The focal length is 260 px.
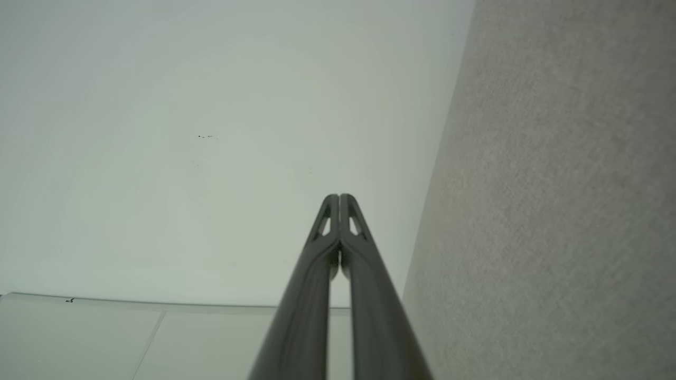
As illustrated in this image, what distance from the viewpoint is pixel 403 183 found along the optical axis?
0.664 metres

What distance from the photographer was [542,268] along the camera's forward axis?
0.566ft

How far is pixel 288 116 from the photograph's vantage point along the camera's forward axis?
23.00 inches

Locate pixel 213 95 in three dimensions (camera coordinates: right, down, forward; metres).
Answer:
(-0.272, -0.202, 0.565)

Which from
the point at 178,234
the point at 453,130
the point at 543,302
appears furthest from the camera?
the point at 178,234

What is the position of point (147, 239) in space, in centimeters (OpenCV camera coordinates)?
(-55.8, 15.5, 74.8)

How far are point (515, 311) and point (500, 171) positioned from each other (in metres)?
0.113

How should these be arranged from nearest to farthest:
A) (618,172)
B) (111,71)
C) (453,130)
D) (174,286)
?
(618,172) → (453,130) → (111,71) → (174,286)

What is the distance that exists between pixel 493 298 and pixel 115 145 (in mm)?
793

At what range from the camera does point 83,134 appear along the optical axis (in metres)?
0.589

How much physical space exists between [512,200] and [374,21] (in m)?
0.427

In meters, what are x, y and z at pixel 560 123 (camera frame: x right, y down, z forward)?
(0.142, -0.040, 0.160)

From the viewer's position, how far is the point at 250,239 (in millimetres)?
736

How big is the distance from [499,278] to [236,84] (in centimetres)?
57.2

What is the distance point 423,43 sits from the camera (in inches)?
19.41

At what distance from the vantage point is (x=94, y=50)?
0.518 meters

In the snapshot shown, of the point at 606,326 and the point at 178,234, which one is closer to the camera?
the point at 606,326

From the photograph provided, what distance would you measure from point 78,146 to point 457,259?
0.845 metres

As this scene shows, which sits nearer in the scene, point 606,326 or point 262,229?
point 606,326

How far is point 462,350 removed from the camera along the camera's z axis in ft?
0.919

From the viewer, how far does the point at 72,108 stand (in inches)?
22.00

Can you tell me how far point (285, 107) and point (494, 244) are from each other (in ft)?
1.598
